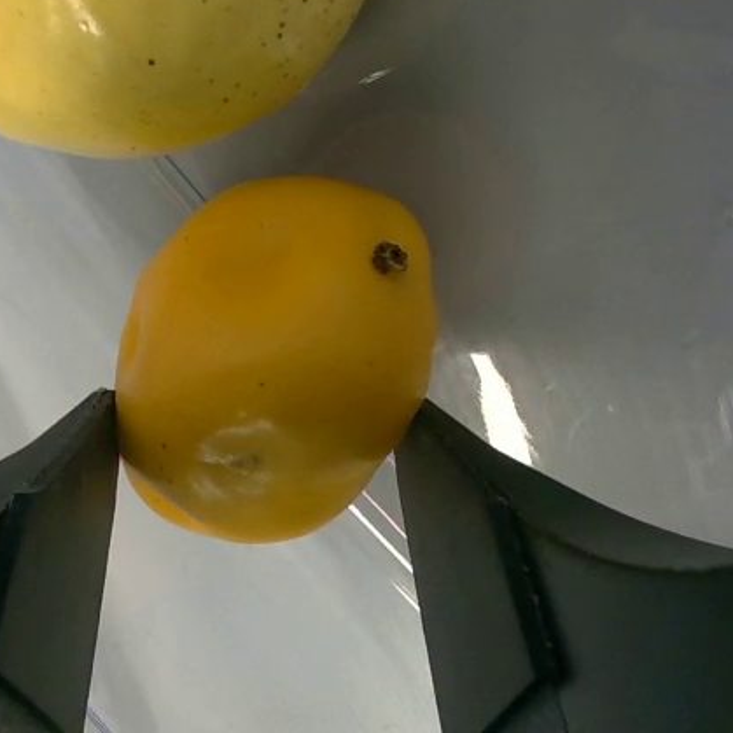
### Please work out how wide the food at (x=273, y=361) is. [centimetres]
approximately 5.4 centimetres

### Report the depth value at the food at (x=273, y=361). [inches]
approximately 4.2 inches

